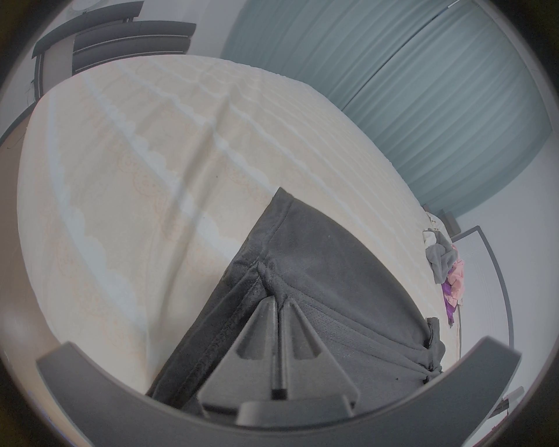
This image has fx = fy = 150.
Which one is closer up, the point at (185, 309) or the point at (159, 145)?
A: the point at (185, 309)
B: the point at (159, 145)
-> A
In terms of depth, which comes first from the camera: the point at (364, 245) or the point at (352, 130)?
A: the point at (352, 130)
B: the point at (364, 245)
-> B
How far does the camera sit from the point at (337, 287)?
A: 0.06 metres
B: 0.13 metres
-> B
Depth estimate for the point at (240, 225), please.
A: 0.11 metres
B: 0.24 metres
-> A
